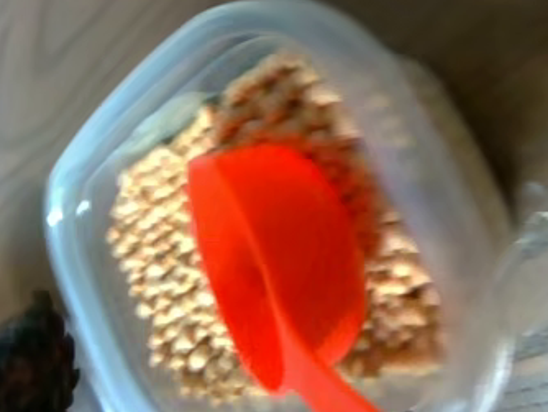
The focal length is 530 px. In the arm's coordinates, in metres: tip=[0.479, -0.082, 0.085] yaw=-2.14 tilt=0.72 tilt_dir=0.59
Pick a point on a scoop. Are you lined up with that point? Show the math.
Scoop: pixel (281, 253)
Spot straight below the gripper: (416, 262)
Error right in the picture ~ -0.022 m
Error up in the picture ~ 0.004 m
Picture right, in the arm's axes = (cos(yaw), sin(yaw)) = (cos(-2.14), sin(-2.14)) = (-0.539, -0.842)
Picture up, in the arm's axes = (-sin(yaw), cos(yaw)) = (0.842, -0.539)
Move = error right * picture right + error up * picture up = -0.022 * (-0.539, -0.842) + 0.004 * (0.842, -0.539) = (0.015, 0.016) m
Goal = tip + move = (0.479, -0.082) + (0.015, 0.016) = (0.494, -0.066) m
Distance to move = sqrt(0.015**2 + 0.016**2) = 0.022 m
Lined up (within 0.02 m)? 0.022 >= 0.02, so no
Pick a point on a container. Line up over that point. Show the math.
Container: pixel (433, 178)
Spot straight below the gripper: (416, 262)
Error right in the picture ~ 0.012 m
Error up in the picture ~ 0.026 m
Picture right, in the arm's axes = (cos(yaw), sin(yaw)) = (cos(-2.14), sin(-2.14)) = (-0.539, -0.842)
Picture up, in the arm's axes = (-sin(yaw), cos(yaw)) = (0.842, -0.539)
Move = error right * picture right + error up * picture up = 0.012 * (-0.539, -0.842) + 0.026 * (0.842, -0.539) = (0.015, -0.024) m
Goal = tip + move = (0.479, -0.082) + (0.015, -0.024) = (0.494, -0.106) m
Distance to move = sqrt(0.015**2 + (-0.024)**2) = 0.028 m
Lined up before the move (within 0.02 m)? 0.028 >= 0.02, so no
